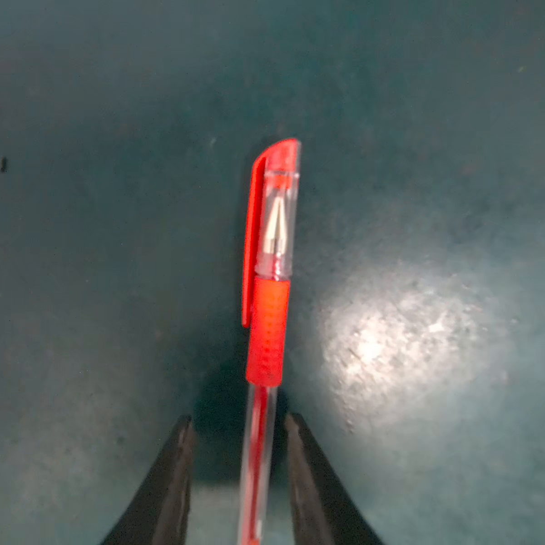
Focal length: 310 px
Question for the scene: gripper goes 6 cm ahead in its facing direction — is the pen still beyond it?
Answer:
no
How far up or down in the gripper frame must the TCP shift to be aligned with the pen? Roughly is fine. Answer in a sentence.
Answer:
Move 7 cm up.
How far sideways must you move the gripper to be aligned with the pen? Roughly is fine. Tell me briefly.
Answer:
Should be 1 cm right.
